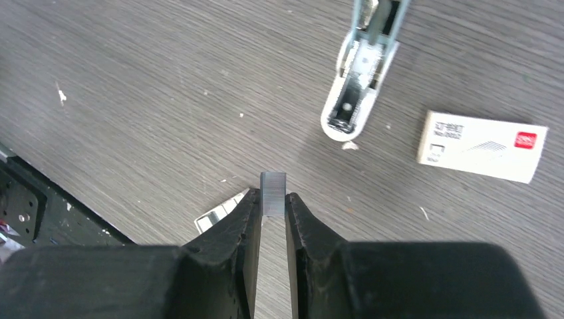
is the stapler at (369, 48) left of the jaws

Nope

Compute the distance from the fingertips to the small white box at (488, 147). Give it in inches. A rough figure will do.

5 in

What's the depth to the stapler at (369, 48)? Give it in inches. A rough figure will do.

6 in

